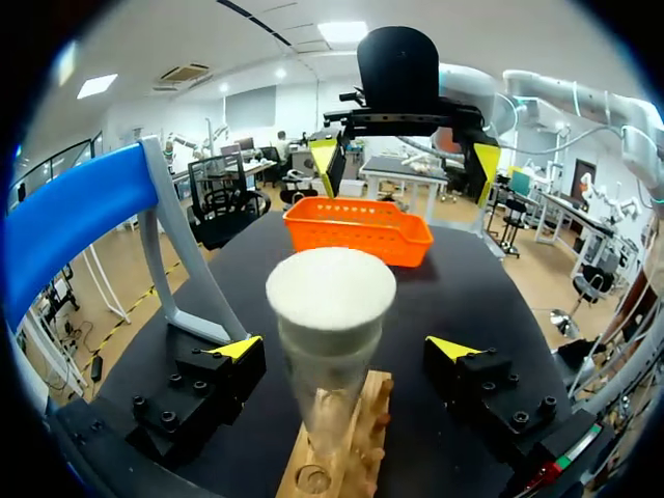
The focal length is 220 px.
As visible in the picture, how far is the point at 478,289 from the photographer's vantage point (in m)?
0.38

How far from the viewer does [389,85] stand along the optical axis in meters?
0.14

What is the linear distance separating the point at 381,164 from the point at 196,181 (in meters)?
1.56

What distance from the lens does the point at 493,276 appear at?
1.361 feet

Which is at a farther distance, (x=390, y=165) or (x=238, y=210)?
(x=390, y=165)

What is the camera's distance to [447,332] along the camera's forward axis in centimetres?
29.0

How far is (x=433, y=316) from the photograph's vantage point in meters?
0.32

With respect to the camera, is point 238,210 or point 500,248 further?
point 500,248

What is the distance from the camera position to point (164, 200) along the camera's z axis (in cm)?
15.2

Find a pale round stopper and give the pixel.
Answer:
(330, 292)

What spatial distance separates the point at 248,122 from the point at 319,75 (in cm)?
220.7

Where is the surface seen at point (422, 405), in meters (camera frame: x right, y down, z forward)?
(0.091, 0.165, 0.198)

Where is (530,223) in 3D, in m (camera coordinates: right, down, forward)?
(3.630, -0.697, 3.054)

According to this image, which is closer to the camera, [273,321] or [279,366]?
[279,366]

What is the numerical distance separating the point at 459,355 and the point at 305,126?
5479 mm

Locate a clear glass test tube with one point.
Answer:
[329,398]

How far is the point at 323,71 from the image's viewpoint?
3239mm

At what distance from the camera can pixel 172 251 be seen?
6.401 ft

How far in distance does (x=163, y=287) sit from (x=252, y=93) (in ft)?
20.08
